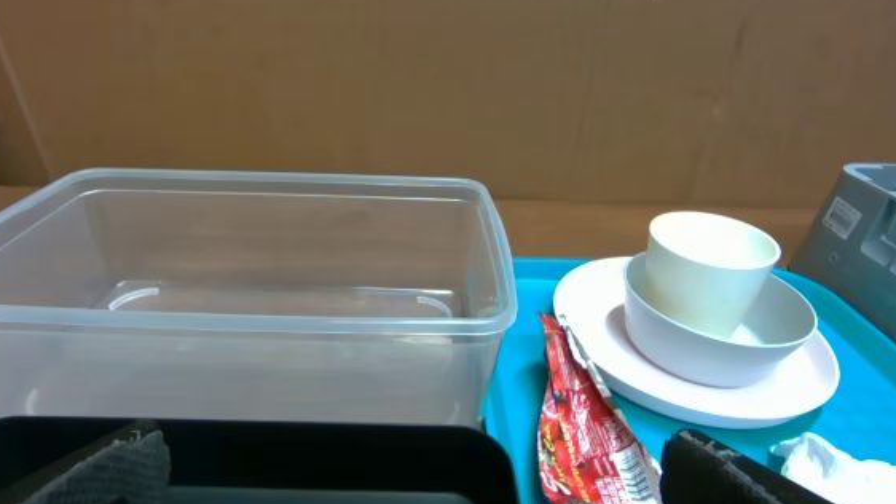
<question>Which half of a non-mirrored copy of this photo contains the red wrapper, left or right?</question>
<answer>Right</answer>
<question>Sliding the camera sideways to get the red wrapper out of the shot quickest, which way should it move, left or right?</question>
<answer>Left</answer>
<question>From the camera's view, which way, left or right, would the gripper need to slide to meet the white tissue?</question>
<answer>Right</answer>
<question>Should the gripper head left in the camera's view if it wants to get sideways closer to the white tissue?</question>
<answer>No</answer>
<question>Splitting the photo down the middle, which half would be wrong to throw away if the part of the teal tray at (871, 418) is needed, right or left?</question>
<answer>Right</answer>
